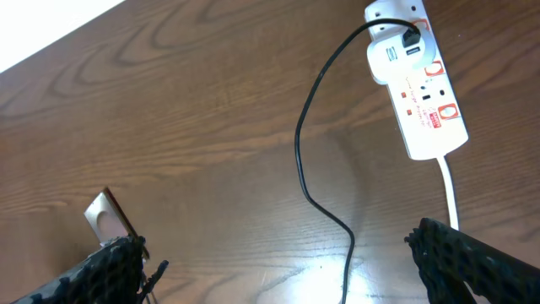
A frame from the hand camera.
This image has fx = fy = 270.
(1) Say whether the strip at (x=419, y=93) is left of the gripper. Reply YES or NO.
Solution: NO
